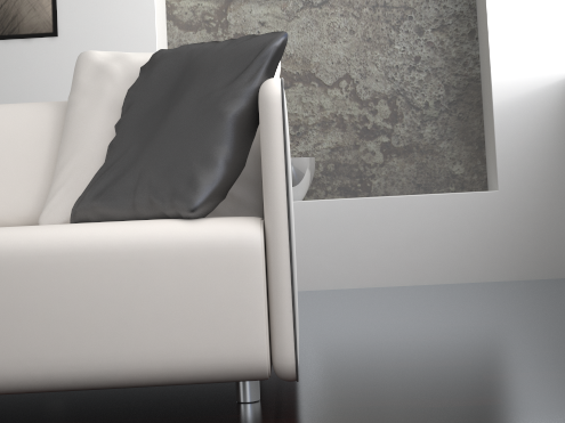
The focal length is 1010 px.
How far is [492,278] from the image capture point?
433 centimetres

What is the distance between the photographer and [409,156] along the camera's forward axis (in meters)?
4.61

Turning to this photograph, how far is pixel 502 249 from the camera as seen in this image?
14.2 ft

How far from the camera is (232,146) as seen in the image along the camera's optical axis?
2.08m

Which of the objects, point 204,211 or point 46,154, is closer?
point 204,211

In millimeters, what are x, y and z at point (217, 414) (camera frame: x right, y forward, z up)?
(-127, 1999, -394)

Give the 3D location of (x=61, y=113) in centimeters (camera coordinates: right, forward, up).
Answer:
(-58, 264, 26)

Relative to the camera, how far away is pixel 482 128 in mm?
4592

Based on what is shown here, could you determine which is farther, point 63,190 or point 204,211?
point 63,190

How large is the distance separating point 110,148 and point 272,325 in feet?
2.22

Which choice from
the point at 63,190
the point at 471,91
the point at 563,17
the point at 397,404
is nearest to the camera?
the point at 397,404

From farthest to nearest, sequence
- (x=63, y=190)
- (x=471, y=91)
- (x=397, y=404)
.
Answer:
(x=471, y=91), (x=63, y=190), (x=397, y=404)

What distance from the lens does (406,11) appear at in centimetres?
460

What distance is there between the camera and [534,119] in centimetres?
430

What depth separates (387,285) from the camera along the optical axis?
4352 millimetres

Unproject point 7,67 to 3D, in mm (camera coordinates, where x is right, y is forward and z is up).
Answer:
(-1215, 4417, 637)

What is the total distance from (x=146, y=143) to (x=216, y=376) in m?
0.58

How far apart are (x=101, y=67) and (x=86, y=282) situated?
31.8 inches

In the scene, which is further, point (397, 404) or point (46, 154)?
point (46, 154)

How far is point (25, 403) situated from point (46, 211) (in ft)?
1.59

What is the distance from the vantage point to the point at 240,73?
215 centimetres

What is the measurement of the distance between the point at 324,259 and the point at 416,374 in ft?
6.79

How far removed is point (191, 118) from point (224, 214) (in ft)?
1.04
